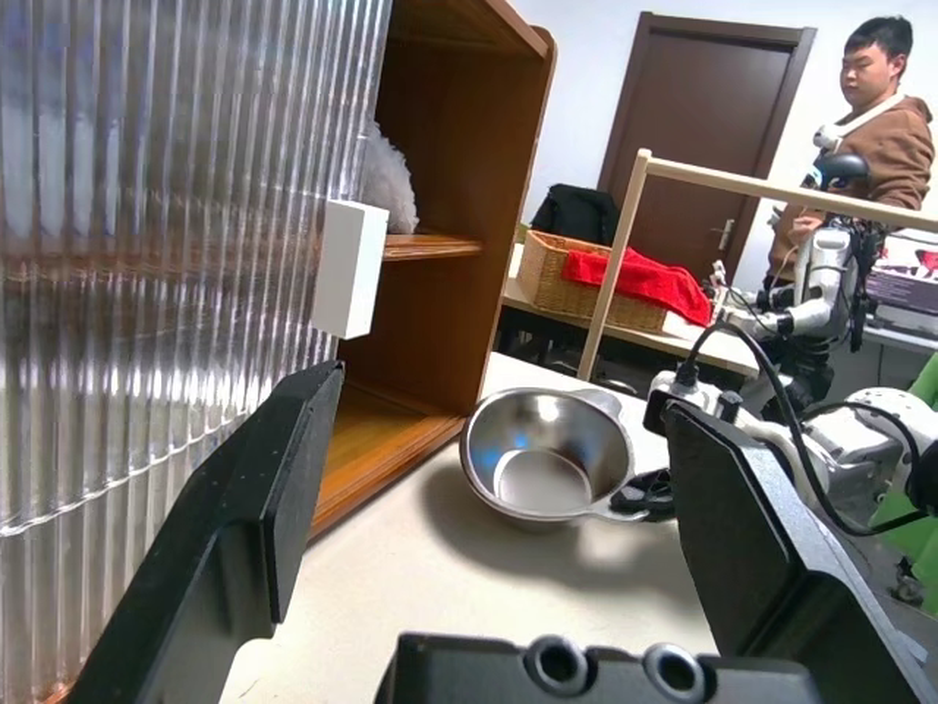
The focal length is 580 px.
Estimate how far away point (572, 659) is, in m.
0.059
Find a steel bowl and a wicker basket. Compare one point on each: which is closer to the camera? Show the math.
Steel bowl: pixel (545, 455), depth ~ 47.4 cm
Wicker basket: pixel (548, 292), depth ~ 115.8 cm
Comparison: 47.4 < 115.8
Answer: steel bowl
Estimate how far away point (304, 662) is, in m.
0.267
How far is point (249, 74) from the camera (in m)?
0.202
